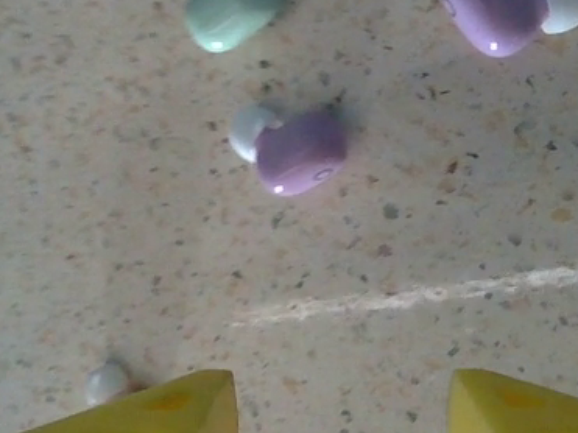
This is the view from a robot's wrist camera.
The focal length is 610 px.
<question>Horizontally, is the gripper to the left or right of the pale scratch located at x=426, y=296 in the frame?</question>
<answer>Left</answer>
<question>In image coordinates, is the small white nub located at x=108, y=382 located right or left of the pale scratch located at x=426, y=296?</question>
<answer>Left</answer>
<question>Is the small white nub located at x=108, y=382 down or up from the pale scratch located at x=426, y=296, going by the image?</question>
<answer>Down</answer>
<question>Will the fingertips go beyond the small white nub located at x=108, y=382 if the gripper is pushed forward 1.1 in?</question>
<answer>No</answer>
